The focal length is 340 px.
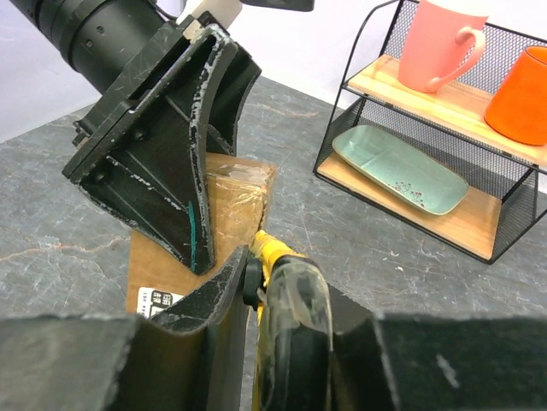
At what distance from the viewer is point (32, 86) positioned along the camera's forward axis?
0.582 metres

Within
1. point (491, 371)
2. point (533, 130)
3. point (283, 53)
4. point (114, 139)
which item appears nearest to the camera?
point (491, 371)

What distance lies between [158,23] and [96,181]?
91mm

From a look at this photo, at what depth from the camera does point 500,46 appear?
460 mm

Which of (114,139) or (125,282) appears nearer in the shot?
(114,139)

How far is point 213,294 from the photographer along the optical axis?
0.298 ft

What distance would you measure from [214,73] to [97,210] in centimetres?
37.5

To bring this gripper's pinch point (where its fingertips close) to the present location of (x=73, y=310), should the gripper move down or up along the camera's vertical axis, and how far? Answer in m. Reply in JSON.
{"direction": "down", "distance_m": 0.089}

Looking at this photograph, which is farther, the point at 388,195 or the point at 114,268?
the point at 388,195

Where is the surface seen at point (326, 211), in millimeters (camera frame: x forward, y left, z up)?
(509, -83, -7)

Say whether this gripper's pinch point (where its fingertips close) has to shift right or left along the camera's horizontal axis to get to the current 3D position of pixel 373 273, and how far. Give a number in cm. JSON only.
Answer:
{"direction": "right", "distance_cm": 13.5}

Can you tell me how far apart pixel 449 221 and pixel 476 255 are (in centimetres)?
6.2

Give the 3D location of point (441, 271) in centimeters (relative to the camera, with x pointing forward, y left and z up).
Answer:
(45.8, -23.4, -9.0)

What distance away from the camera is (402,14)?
50.2 centimetres

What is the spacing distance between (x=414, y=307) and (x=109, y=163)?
38.7 centimetres

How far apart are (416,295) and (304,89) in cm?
53.4

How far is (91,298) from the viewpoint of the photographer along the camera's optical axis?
14.21 inches

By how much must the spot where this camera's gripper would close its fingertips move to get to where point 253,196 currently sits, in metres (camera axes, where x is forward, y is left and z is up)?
(0.025, 0.008, 0.026)

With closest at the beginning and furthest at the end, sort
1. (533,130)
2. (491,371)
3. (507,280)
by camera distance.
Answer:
1. (491,371)
2. (533,130)
3. (507,280)

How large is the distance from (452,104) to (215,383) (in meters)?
0.487

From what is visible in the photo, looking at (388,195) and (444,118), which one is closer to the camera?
(444,118)

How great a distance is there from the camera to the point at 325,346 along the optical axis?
0.209 feet

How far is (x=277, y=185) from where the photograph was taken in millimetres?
533

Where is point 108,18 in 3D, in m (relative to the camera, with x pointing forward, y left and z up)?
(0.169, 0.084, 0.096)

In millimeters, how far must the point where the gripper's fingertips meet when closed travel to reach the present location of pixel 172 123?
76

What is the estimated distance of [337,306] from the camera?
8.3 centimetres

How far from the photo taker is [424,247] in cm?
48.5
